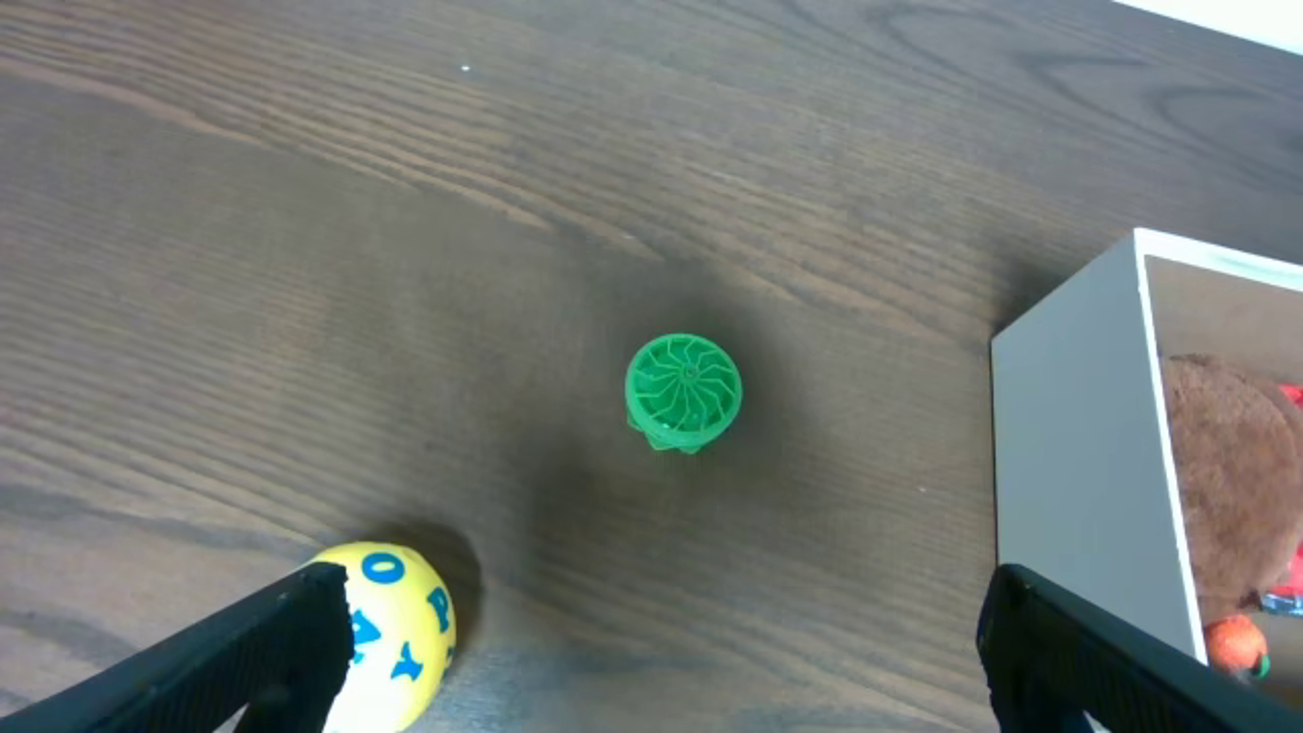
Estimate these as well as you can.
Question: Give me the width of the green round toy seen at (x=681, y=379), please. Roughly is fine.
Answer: 51 millimetres

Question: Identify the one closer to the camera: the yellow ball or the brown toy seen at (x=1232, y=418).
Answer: the yellow ball

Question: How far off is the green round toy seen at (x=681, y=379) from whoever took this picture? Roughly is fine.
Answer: 292 millimetres

